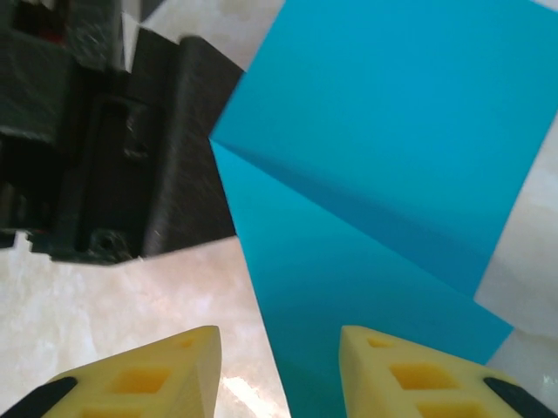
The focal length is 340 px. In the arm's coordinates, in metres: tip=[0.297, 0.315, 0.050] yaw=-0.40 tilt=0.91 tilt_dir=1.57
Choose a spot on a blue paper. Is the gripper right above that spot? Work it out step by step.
Blue paper: pixel (324, 278)
Spot straight below the gripper: (330, 341)
Gap right in the picture ≈ 0.013 m
Gap up in the picture ≈ 0.016 m
Picture right, in the arm's axes = (cos(yaw), sin(yaw)) = (cos(-0.40), sin(-0.40)) = (0.921, -0.389)
Picture up, in the arm's axes = (-sin(yaw), cos(yaw)) = (0.389, 0.921)
Move = gap right × picture right + gap up × picture up = 0.013 × (0.921, -0.389) + 0.016 × (0.389, 0.921) = (0.018, 0.010) m
Goal = tip + move = (0.297, 0.315) + (0.018, 0.010) = (0.315, 0.325) m
Length of the move = √(0.018² + 0.010²) = 0.021 m
Lined up (within 0.02 m)? 0.021 ≥ 0.02, so no
